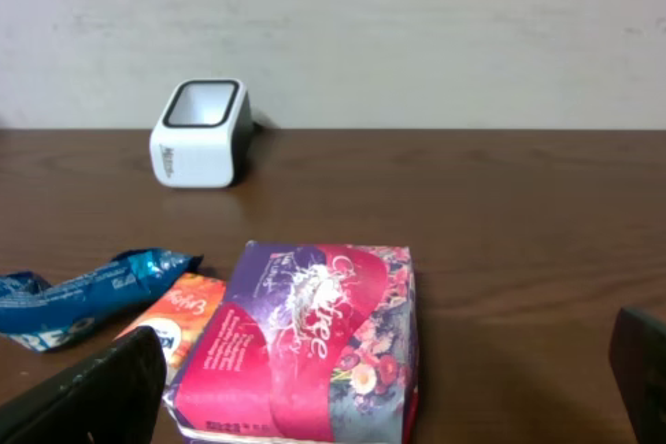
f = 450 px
If you traced a finger across the picture starting from its right side, would it hit the red-and-purple snack packet at (299, 370) after the blue wrapper?
no
Which way should the blue wrapper be pushed to move it toward the middle of the photo, left or right?
right
